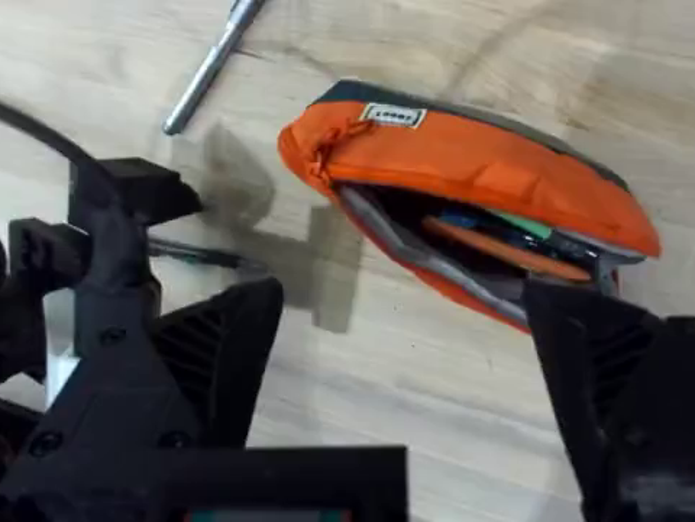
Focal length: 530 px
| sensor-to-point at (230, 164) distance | 40.6 centimetres |
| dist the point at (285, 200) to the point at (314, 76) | 9.3 centimetres |
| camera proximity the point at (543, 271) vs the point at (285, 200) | The point at (543, 271) |
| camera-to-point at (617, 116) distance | 31.2 centimetres |
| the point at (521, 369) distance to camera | 38.8 centimetres |
